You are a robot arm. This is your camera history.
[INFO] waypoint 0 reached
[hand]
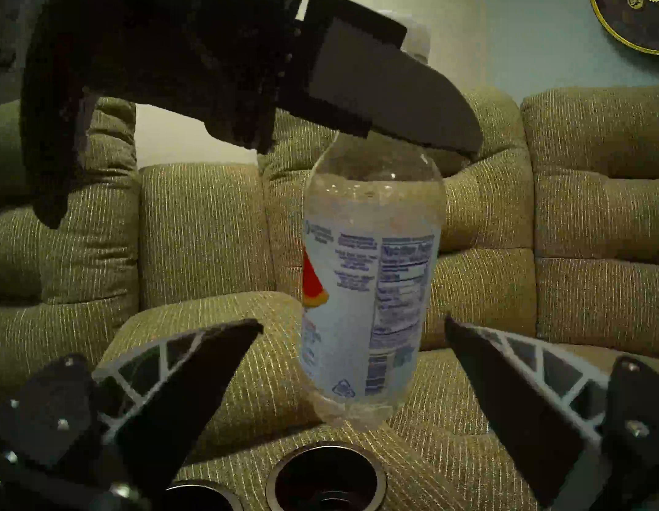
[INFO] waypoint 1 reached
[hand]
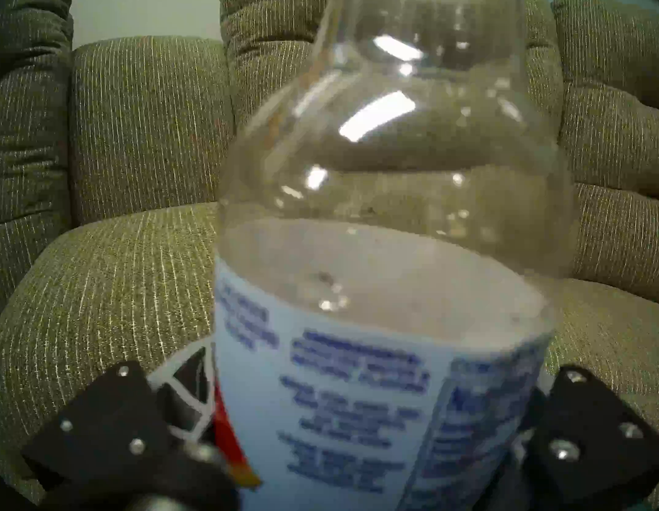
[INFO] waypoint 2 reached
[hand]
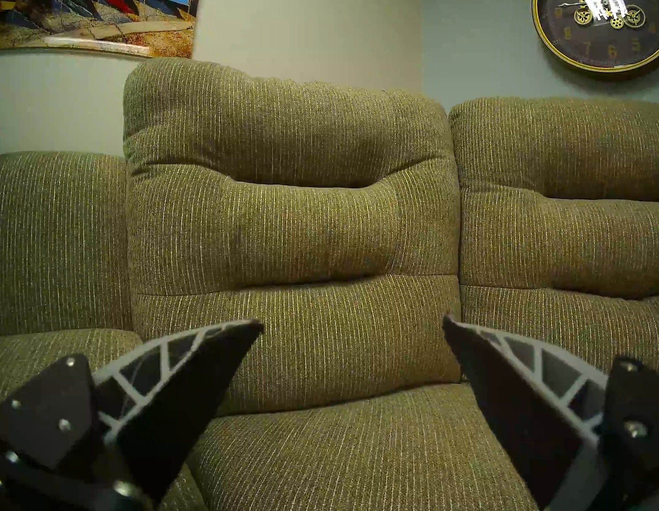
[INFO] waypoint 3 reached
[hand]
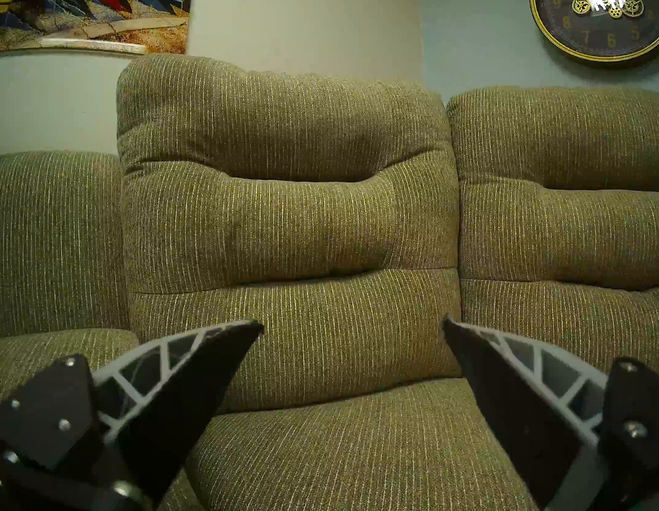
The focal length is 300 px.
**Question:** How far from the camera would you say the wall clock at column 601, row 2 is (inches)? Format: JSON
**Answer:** {"result_in": 26.4}

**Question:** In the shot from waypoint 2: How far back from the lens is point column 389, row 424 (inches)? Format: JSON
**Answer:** {"result_in": 16.6}

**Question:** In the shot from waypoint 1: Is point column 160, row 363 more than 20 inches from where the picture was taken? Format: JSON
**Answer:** {"result": false}

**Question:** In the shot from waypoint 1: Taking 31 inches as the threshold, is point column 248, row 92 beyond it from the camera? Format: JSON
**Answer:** {"result": false}

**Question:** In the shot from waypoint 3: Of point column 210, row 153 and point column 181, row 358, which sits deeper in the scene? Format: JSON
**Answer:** {"result": "point column 210, row 153"}

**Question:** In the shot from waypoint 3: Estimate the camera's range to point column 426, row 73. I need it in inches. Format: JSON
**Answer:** {"result_in": 54.9}

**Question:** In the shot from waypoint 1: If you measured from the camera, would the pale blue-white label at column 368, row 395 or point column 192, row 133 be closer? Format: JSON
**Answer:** {"result": "pale blue-white label at column 368, row 395"}

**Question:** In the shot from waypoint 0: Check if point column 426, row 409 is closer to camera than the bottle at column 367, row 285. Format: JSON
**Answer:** {"result": false}

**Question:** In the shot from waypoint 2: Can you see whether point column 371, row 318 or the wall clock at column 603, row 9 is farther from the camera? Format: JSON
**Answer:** {"result": "wall clock at column 603, row 9"}

